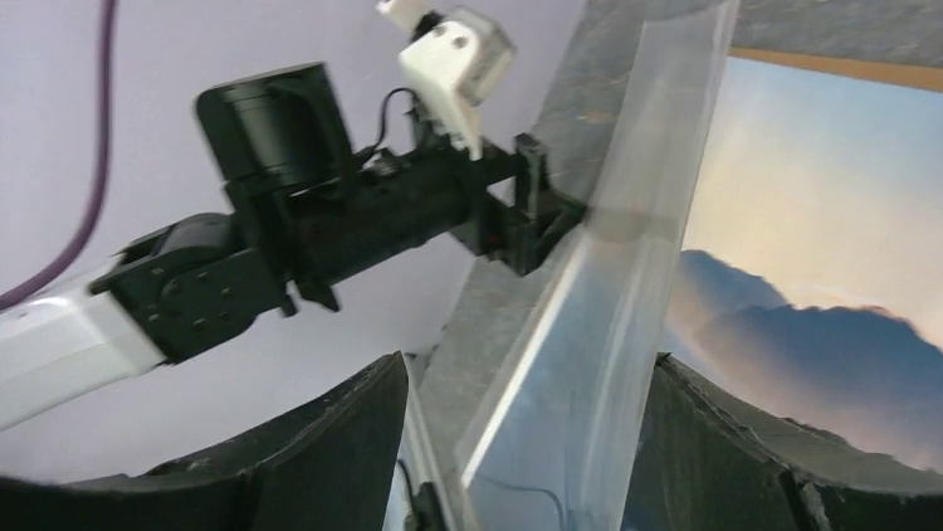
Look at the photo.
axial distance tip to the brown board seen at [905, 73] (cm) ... 14.4
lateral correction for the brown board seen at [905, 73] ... right
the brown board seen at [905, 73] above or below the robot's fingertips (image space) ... above
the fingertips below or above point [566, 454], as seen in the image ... above
